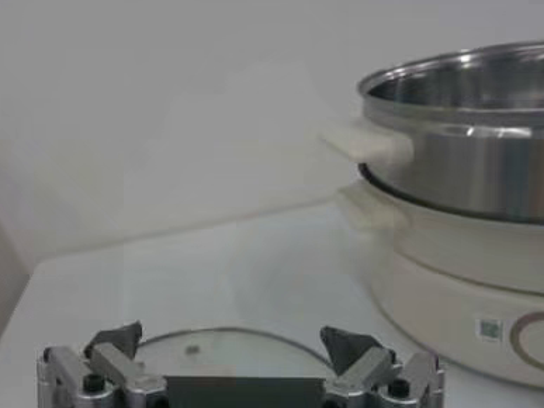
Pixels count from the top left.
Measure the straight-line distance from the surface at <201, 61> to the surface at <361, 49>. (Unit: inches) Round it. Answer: 9 in.
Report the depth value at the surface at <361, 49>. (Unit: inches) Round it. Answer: 26 in.
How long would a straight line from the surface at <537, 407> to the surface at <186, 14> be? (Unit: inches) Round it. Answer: 21 in.
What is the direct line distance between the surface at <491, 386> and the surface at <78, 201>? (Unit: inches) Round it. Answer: 21 in.
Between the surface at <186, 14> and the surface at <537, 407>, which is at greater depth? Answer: The surface at <186, 14>.
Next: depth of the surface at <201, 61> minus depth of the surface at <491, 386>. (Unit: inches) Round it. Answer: 9 in.
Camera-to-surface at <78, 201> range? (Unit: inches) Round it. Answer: 25 in.
